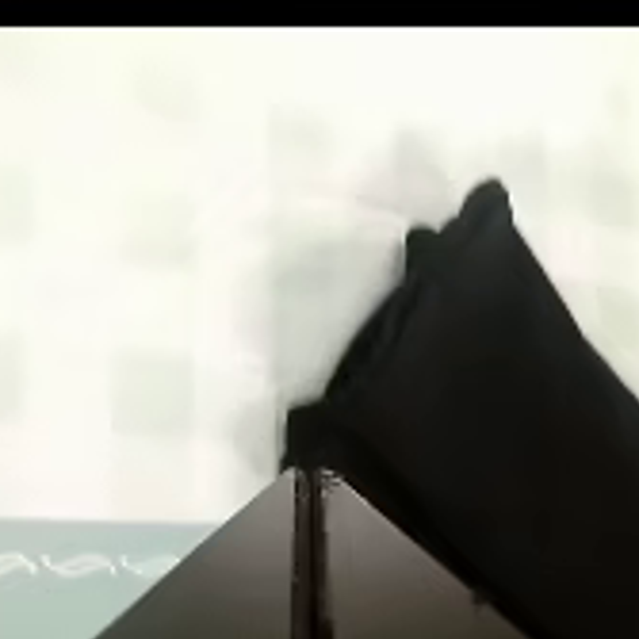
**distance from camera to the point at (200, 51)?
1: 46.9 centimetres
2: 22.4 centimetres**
1

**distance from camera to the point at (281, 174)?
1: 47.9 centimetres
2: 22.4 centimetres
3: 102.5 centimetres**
1

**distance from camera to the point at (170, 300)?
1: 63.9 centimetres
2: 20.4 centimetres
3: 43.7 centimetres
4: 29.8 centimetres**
3

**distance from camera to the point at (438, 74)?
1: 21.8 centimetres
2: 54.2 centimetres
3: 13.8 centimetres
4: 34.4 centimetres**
2

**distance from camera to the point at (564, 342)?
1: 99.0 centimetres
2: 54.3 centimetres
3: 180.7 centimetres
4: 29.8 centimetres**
2

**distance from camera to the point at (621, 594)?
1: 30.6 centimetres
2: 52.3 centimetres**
2

